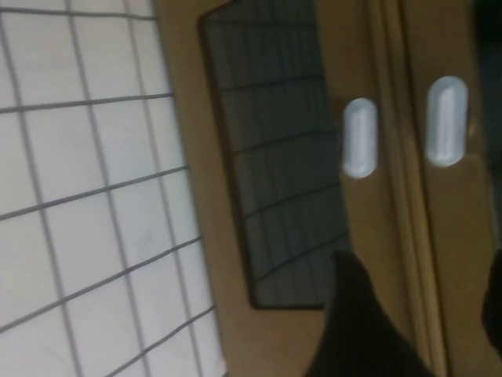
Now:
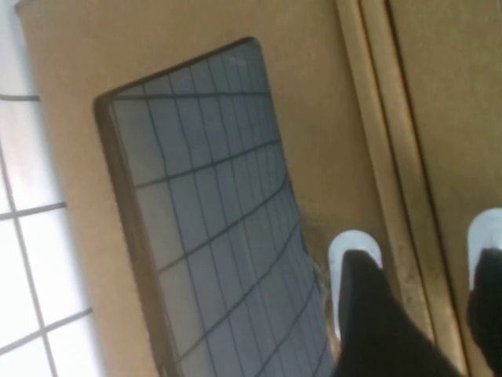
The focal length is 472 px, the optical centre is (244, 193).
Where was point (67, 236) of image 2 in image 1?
[175, 115]
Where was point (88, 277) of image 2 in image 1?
[190, 141]
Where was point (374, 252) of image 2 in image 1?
[371, 110]
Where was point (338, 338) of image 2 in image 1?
[348, 167]
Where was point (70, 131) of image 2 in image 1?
[180, 40]
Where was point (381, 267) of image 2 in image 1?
[376, 120]
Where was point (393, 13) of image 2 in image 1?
out of view
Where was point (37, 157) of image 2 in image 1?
[156, 60]
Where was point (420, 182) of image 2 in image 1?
[402, 64]
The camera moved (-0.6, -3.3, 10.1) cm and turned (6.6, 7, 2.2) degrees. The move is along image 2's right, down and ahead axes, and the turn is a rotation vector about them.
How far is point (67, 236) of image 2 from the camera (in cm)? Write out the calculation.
Same point in image 1: (175, 115)
Lens distortion: small
Without the rotation = (175, 115) rotated by (-6.6, -7, -2.2) degrees = (114, 173)
Disparity in y = 173 - 236 = -63 px
Pixels from centre = 173 - 193 = -20 px
Depth = (focal length · move down - pixels from centre · move ahead) / disparity = (472 · (-3.3) - (-20) · 10.1) / (-63) = (-1557.6 - (-202)) / (-63) = -1355.6 / (-63) = 21.5 cm
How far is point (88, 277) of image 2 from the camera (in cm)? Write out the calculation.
Same point in image 1: (190, 141)
Lens distortion: small
Without the rotation = (190, 141) rotated by (-6.6, -7, -2.2) degrees = (130, 198)
Disparity in y = 198 - 277 = -79 px
Pixels from centre = 198 - 193 = 5 px
Depth = (focal length · move down - pixels from centre · move ahead) / disparity = (472 · (-3.3) - 5 · 10.1) / (-79) = (-1557.6 - 50.5) / (-79) = -1608.1 / (-79) = 20.4 cm
